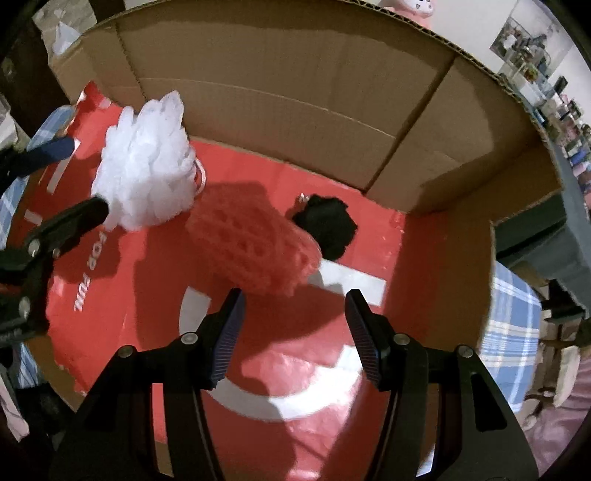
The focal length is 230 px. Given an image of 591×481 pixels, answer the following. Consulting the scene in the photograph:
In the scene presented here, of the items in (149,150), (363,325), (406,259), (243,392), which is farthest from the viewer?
(406,259)

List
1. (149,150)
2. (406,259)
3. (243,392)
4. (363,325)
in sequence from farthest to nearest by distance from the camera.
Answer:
(406,259) > (243,392) > (149,150) > (363,325)

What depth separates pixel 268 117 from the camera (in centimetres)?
13.9

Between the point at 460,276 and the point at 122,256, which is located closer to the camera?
the point at 460,276

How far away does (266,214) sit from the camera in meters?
0.115

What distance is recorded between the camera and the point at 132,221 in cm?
12.8

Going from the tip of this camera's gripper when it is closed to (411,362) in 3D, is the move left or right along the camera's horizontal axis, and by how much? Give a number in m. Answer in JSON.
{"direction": "right", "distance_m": 0.038}

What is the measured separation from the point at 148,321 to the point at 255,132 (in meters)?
0.163

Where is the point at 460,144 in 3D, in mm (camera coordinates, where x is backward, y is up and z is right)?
(-96, 51, 94)

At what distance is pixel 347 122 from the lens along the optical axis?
122 mm

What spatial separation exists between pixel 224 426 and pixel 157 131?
20.4 centimetres

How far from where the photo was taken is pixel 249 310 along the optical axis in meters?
0.148

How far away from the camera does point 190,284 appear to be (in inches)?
5.79

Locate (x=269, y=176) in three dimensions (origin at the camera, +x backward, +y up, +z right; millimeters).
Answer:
(-178, 48, -20)

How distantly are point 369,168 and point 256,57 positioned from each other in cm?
10.5

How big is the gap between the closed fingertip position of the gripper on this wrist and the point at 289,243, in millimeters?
38

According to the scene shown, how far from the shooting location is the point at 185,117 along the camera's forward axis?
0.533ft

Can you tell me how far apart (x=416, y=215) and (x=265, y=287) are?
0.140 metres

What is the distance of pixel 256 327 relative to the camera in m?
0.145

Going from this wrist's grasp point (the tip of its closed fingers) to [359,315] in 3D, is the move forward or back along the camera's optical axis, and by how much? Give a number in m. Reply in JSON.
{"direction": "back", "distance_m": 0.036}

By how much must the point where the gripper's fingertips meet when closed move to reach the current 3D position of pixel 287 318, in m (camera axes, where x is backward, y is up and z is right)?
(-0.020, -0.020, -0.005)

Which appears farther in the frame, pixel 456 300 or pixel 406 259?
pixel 406 259

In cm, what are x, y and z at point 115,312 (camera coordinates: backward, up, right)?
(-13.3, -6.1, -14.2)

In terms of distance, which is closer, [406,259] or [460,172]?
[460,172]

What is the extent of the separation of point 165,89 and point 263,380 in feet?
0.754

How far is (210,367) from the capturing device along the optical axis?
6.4 centimetres

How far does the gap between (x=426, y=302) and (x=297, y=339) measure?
0.095 metres
